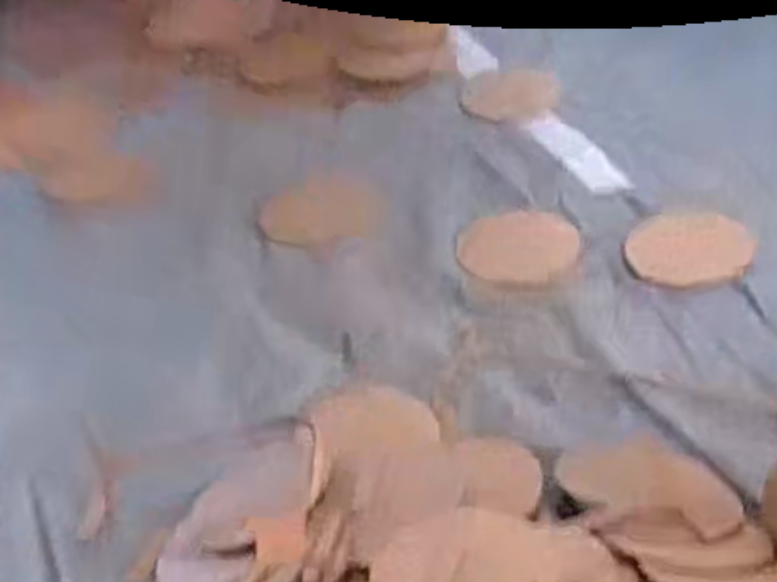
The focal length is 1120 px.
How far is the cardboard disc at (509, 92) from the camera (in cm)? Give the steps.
Edge pixels: (459, 95), (559, 95)
Physical span: about 16.7 cm
Span in the image = 559 - 459 = 100 px
Distance = focal length * physical span / span in the image = 1120 * 16.7 / 100 = 187.0 cm
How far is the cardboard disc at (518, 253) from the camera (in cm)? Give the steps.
Edge pixels: (455, 250), (581, 250)
Physical span: about 17.7 cm
Span in the image = 581 - 455 = 126 px
Distance = focal length * physical span / span in the image = 1120 * 17.7 / 126 = 157.3 cm
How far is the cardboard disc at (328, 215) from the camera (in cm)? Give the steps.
Edge pixels: (257, 224), (382, 198)
Physical span: about 19.2 cm
Span in the image = sqrt((382 - 257)^2 + (224 - 198)^2) = 128 px
Distance = focal length * physical span / span in the image = 1120 * 19.2 / 128 = 168.0 cm
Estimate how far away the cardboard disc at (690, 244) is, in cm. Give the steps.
Edge pixels: (623, 249), (757, 249)
Physical span: about 17.7 cm
Span in the image = 757 - 623 = 134 px
Distance = focal length * physical span / span in the image = 1120 * 17.7 / 134 = 147.9 cm
